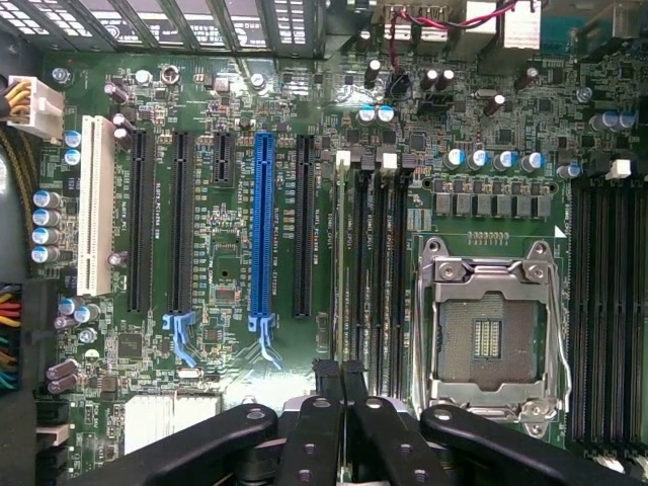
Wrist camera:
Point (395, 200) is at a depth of 20.3 centimeters.
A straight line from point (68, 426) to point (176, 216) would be 12.1 centimeters long.
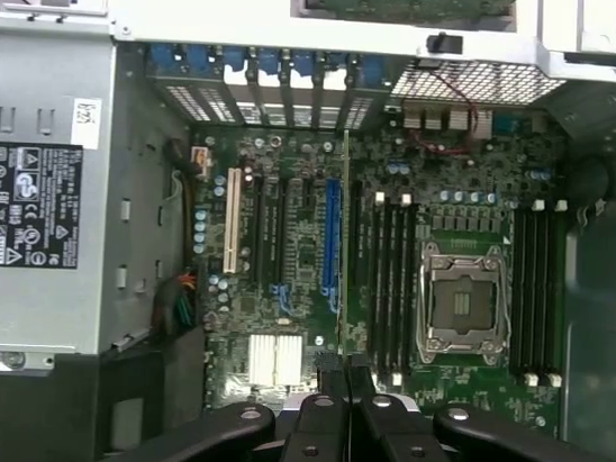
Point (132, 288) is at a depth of 27.3 centimeters.
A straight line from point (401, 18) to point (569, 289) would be 27.4 centimeters long.
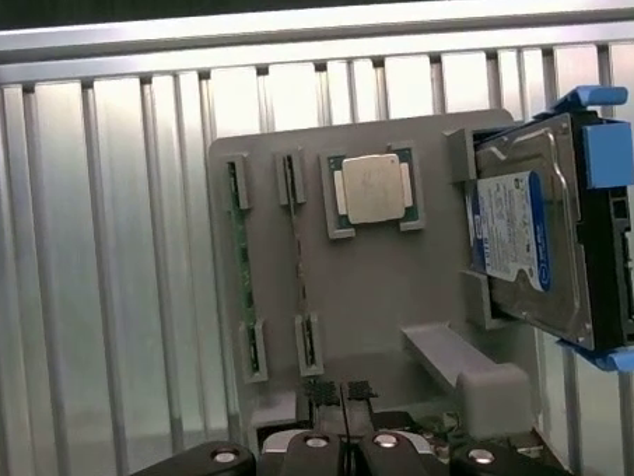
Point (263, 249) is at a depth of 37.1 centimeters.
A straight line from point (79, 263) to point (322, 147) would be 18.3 centimeters long.
